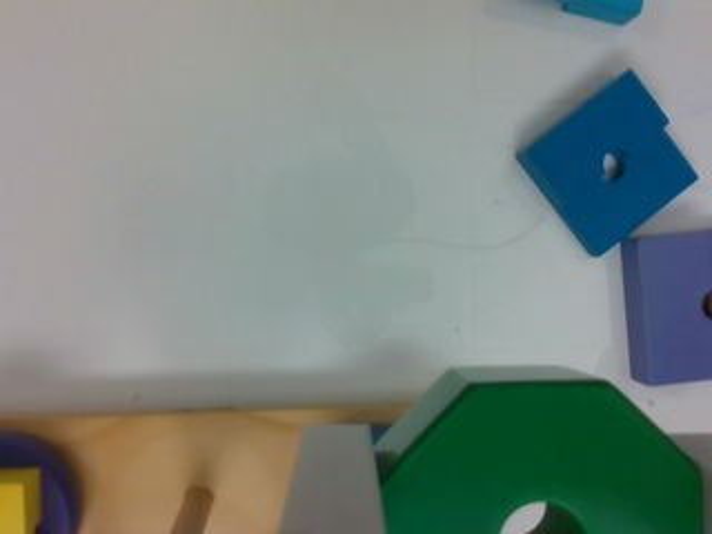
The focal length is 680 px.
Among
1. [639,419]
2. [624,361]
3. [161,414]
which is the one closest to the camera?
[639,419]

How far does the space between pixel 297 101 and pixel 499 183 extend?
0.375 feet

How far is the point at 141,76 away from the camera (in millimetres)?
344

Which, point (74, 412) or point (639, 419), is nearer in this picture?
point (639, 419)

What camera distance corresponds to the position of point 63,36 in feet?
1.115

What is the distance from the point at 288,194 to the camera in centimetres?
35.3

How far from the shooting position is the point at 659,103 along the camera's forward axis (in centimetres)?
36.7

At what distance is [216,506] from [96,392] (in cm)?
8.4

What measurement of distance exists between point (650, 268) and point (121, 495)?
0.290m

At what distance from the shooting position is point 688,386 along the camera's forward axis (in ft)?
1.233

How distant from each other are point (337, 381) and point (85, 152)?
17.3cm

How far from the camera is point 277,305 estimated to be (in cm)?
35.5

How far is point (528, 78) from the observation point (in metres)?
0.360

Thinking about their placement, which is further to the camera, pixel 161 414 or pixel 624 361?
pixel 624 361

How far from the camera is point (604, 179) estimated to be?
1.167 feet

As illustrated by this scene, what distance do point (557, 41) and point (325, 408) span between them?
226 millimetres

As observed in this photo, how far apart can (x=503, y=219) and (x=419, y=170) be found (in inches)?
2.06

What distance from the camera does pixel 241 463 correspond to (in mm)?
343

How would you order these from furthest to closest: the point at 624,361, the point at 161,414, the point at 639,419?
1. the point at 624,361
2. the point at 161,414
3. the point at 639,419

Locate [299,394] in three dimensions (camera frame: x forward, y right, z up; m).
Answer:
(0.358, -0.031, -0.068)

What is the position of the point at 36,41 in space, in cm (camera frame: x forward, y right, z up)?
(33.9, -15.8, 11.0)

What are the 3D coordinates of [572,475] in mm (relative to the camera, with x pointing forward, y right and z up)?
(114, 36, -35)
